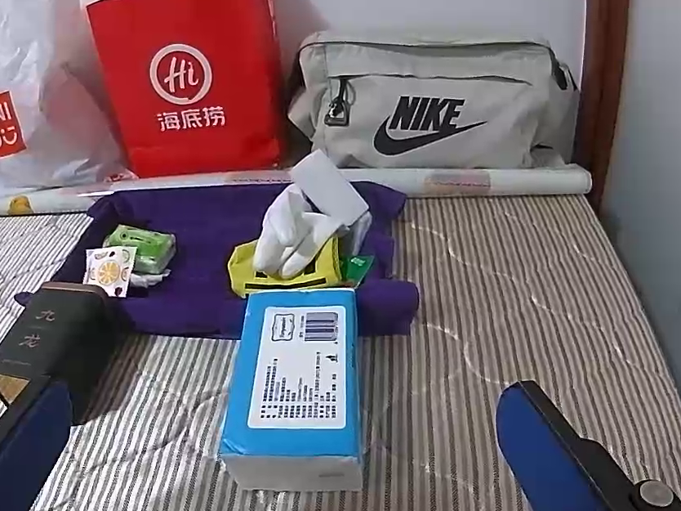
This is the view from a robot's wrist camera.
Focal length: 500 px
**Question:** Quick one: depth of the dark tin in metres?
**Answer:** 0.389

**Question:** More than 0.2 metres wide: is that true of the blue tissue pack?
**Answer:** No.

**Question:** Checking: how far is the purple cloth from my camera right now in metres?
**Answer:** 0.561

